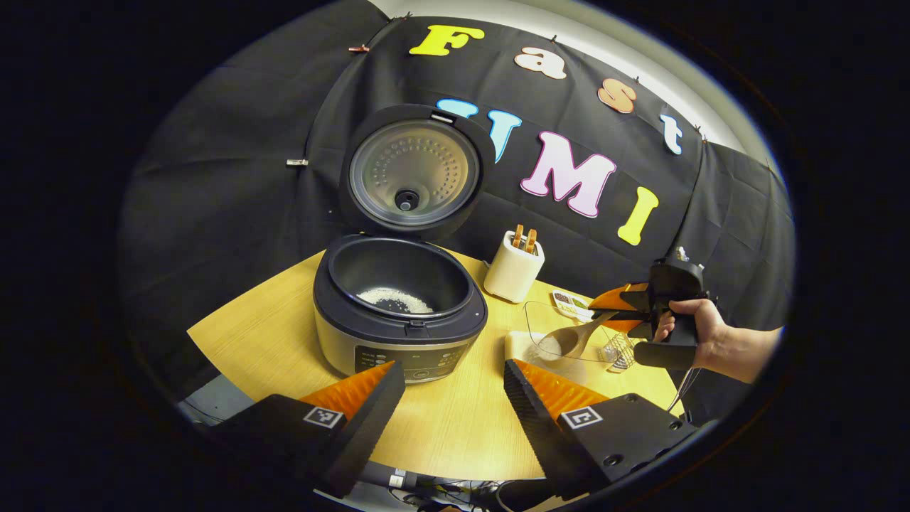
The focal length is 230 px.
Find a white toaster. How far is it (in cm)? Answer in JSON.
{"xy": [513, 270], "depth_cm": 57.9}
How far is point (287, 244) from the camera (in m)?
0.783
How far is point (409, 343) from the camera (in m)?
0.207
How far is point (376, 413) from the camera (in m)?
0.083
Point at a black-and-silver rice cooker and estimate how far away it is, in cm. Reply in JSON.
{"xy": [398, 313], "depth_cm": 22.3}
